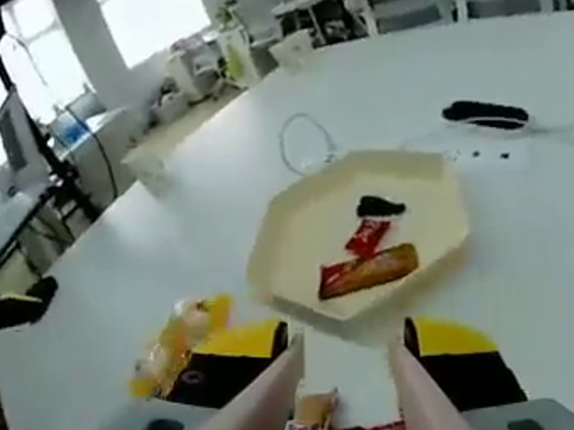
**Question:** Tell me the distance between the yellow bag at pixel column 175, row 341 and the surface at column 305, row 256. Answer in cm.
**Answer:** 15.3 centimetres.

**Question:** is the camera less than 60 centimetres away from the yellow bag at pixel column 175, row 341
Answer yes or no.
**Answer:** Yes.

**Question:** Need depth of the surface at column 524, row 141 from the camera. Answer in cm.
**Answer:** 32.1 centimetres.

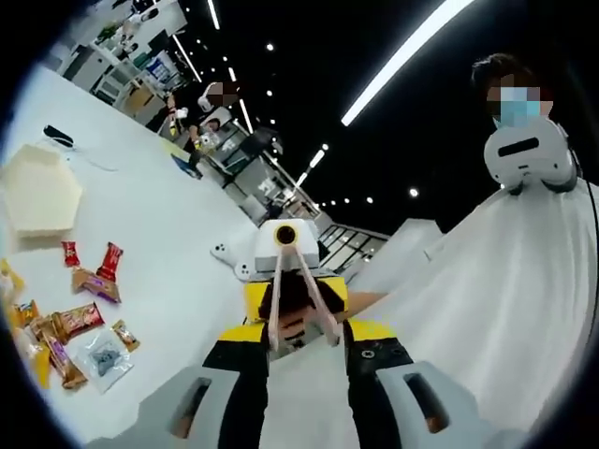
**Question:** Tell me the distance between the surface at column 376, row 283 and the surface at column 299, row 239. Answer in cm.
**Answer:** 235.7 centimetres.

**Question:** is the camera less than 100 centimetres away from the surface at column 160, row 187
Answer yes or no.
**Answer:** Yes.

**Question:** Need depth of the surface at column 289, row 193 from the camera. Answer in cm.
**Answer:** 579.2 centimetres.

